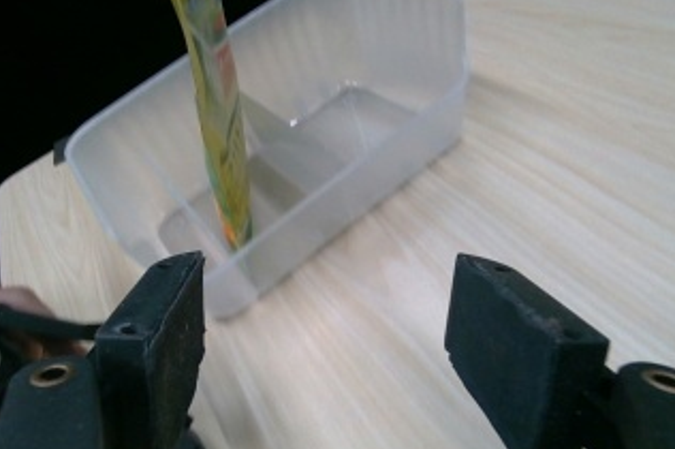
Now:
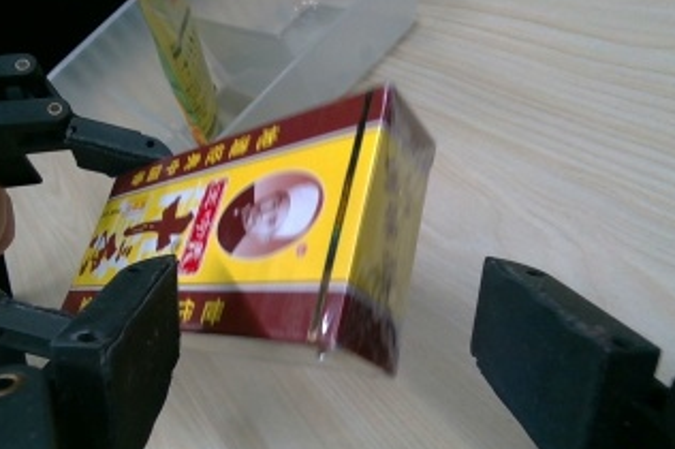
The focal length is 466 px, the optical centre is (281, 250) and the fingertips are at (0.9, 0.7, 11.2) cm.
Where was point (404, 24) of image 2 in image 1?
[449, 140]
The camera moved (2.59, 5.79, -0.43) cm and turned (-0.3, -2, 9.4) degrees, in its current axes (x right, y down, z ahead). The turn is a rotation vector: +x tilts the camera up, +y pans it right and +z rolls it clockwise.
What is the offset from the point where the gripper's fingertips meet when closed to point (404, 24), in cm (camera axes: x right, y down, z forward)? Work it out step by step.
In image 1: (449, 140)
Lens distortion: small
Without the rotation = (449, 140) rotated by (0.3, 2, -9.4) degrees = (447, 108)
Parallax in y = 108 − 24 = 84 px
Pixels from centre = 108 − 250 = -142 px
Depth = (focal length × move down − pixels from centre × move ahead) / parallax = (466 × 5.79 − (-142) × (-0.43)) / 84 = (2698.14 − 61.06) / 84 = 2637.08 / 84 = 31.4 cm
Right of the camera = (x − centre x) × depth / focal length = (404 − 281) × 31.4 / 466 = 8.3 cm
Down from the camera = (y − centre y) × depth / focal length = (24 − 250) × 31.4 / 466 = -15.2 cm
From the fingertips = (right, down, depth) − fingertips = (8.3, -15.2, 31.4) − (0.9, 0.7, 11.2) = (7.4, -15.9, 20.2) cm
If I closed now, would that point be between the fingertips? no
